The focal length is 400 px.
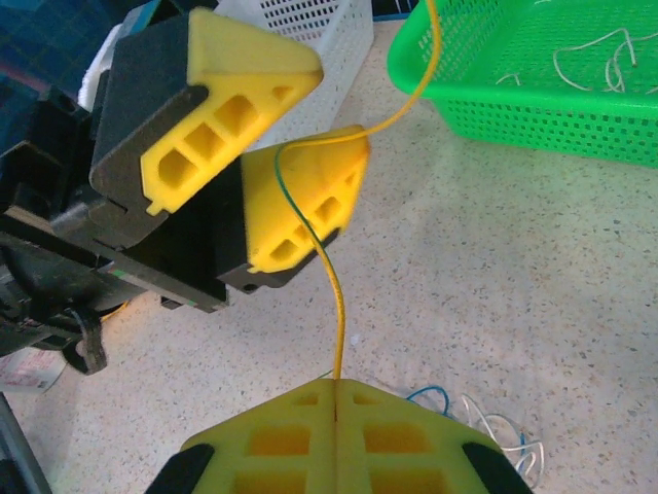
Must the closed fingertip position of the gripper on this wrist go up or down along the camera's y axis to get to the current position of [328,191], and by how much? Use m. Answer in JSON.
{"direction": "up", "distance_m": 0.056}

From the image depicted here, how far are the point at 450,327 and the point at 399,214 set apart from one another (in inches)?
4.90

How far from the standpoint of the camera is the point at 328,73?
0.442 m

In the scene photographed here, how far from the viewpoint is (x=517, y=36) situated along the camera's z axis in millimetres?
427

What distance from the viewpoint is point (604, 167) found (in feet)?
1.051

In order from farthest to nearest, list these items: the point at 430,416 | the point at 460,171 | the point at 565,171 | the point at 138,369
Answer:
the point at 138,369 → the point at 460,171 → the point at 565,171 → the point at 430,416

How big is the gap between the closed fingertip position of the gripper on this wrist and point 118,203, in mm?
77

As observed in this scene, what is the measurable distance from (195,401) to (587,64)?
0.486 metres

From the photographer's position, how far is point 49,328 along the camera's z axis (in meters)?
0.158

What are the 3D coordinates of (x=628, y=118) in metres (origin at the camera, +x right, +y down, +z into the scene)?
(0.190, -0.084, 0.253)

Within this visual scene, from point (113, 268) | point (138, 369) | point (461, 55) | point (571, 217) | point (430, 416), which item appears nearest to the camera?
point (430, 416)

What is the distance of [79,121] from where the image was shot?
133 mm

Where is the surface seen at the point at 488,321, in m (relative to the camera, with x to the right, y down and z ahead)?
(0.119, 0.053, 0.301)

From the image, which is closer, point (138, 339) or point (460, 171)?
point (460, 171)

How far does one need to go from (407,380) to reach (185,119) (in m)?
0.262

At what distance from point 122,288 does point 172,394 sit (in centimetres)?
29.6

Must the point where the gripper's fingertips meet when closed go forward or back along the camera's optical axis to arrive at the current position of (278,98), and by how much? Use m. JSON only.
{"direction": "forward", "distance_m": 0.018}

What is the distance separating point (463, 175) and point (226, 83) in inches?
12.42

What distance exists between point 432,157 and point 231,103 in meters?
0.325

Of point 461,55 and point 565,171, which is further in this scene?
point 461,55

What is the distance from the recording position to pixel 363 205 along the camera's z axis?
1.359ft

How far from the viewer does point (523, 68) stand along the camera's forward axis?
401mm

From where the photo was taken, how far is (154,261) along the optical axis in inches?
5.23

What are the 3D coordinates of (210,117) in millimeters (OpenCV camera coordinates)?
(-31, -35, 104)

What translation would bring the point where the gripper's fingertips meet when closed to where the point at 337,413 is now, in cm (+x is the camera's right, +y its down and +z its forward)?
(0.0, -0.5, -1.9)

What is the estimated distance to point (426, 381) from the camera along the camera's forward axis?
0.300 m

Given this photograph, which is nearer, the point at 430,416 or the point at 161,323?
the point at 430,416
